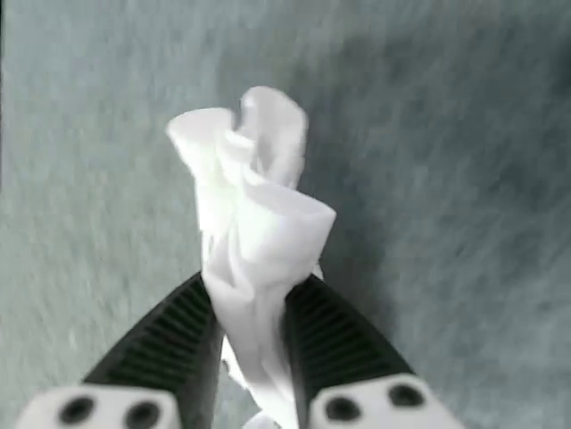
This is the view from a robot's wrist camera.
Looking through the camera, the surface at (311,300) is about 11 centimetres away.
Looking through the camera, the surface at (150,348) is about 9 centimetres away.
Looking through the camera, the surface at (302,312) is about 10 centimetres away.
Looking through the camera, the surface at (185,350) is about 9 centimetres away.
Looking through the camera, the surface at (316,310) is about 10 centimetres away.
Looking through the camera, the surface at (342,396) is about 7 centimetres away.
